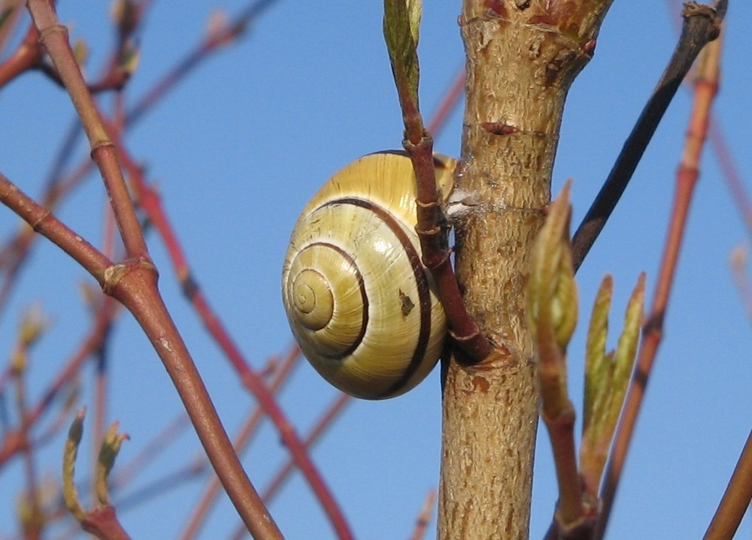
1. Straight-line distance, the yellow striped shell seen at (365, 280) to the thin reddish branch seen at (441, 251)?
2.4 centimetres
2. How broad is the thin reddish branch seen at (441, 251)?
0.2 centimetres
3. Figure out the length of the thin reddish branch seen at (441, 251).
2.0 centimetres
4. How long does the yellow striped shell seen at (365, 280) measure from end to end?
2.3 centimetres
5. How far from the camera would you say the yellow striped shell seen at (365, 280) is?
14.8 centimetres
